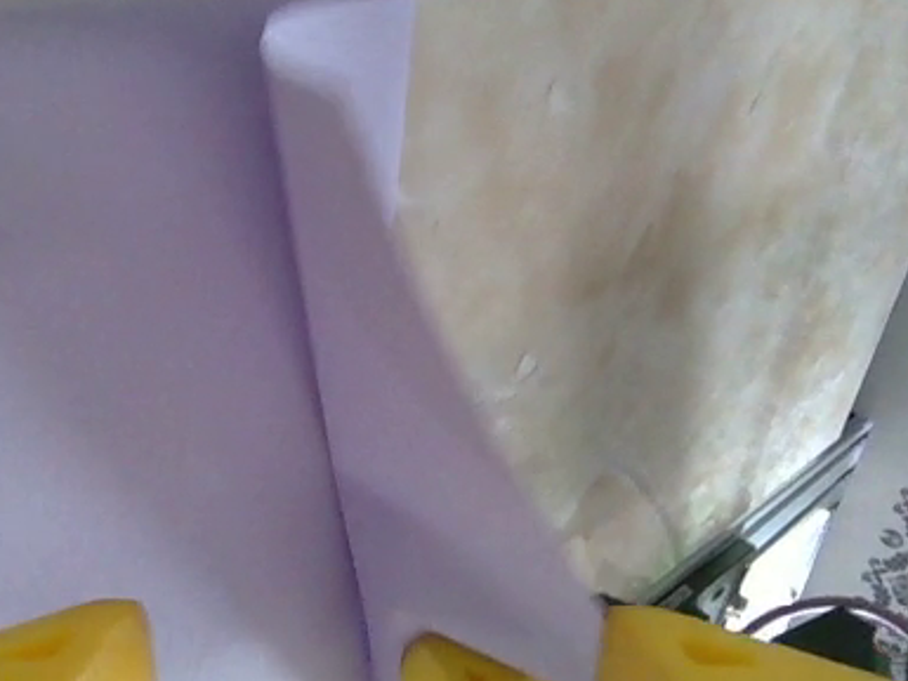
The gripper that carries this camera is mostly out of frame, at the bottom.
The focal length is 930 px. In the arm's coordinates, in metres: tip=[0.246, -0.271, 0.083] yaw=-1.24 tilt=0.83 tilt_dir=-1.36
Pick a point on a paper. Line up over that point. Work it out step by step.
Paper: at (102, 281)
Spot straight below the gripper: (16, 373)
Gap right in the image ≈ 0.017 m
Gap up in the image ≈ 0.009 m
Image right, in the arm's axes = (cos(yaw), sin(yaw)) = (cos(-1.24), sin(-1.24)) = (0.325, -0.946)
Image up, in the arm's axes = (-sin(yaw), cos(yaw)) = (0.946, 0.325)
Move = gap right * image right + gap up * image up = 0.017 * (0.325, -0.946) + 0.009 * (0.946, 0.325) = (0.014, -0.013) m
Goal = tip + move = (0.246, -0.271) + (0.014, -0.013) = (0.260, -0.284) m
Length of the move = sqrt(0.014^2 + (-0.013)^2) = 0.019 m
Lined up before the move (within 0.02 m)? 0.019 < 0.02, so yes
